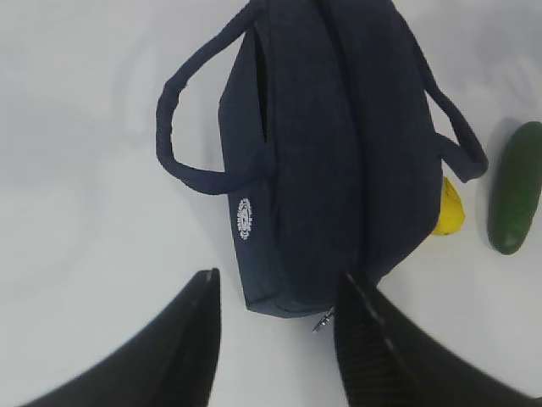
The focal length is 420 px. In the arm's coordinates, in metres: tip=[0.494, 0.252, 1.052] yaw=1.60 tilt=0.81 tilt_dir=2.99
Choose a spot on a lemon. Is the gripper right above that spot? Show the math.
Lemon: pixel (450, 212)
Going straight down, the gripper lands at: (218, 357)
Offset right in the image ≈ 0.214 m
Offset up in the image ≈ 0.132 m
Image right, in the arm's axes = (cos(yaw), sin(yaw)) = (cos(1.60), sin(1.60)) = (-0.029, 1.000)
Image up, in the arm's axes = (-sin(yaw), cos(yaw)) = (-1.000, -0.029)
Move = offset right · image right + offset up · image up = 0.214 · (-0.029, 1.000) + 0.132 · (-1.000, -0.029) = (-0.138, 0.210) m
Goal = tip + move = (0.494, 0.252) + (-0.138, 0.210) = (0.356, 0.462) m
Length of the move = √((-0.138)² + 0.210²) = 0.251 m
Lined up (within 0.02 m)? 0.251 ≥ 0.02, so no
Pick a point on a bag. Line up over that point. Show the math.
Bag: pixel (329, 153)
Going straight down, the gripper lands at: (218, 357)
Offset right in the image ≈ 0.044 m
Offset up in the image ≈ 0.099 m
Image right, in the arm's axes = (cos(yaw), sin(yaw)) = (cos(1.60), sin(1.60)) = (-0.029, 1.000)
Image up, in the arm's axes = (-sin(yaw), cos(yaw)) = (-1.000, -0.029)
Move = offset right · image right + offset up · image up = 0.044 · (-0.029, 1.000) + 0.099 · (-1.000, -0.029) = (-0.100, 0.041) m
Goal = tip + move = (0.494, 0.252) + (-0.100, 0.041) = (0.394, 0.293) m
Length of the move = √((-0.100)² + 0.041²) = 0.108 m
Lined up to begin with (within 0.02 m)? 0.108 ≥ 0.02, so no
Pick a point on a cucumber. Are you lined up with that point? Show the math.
Cucumber: pixel (517, 186)
Going straight down, the gripper lands at: (218, 357)
Offset right in the image ≈ 0.303 m
Offset up in the image ≈ 0.171 m
Image right, in the arm's axes = (cos(yaw), sin(yaw)) = (cos(1.60), sin(1.60)) = (-0.029, 1.000)
Image up, in the arm's axes = (-sin(yaw), cos(yaw)) = (-1.000, -0.029)
Move = offset right · image right + offset up · image up = 0.303 · (-0.029, 1.000) + 0.171 · (-1.000, -0.029) = (-0.180, 0.298) m
Goal = tip + move = (0.494, 0.252) + (-0.180, 0.298) = (0.314, 0.550) m
Length of the move = √((-0.180)² + 0.298²) = 0.348 m
Lined up (within 0.02 m)? 0.348 ≥ 0.02, so no
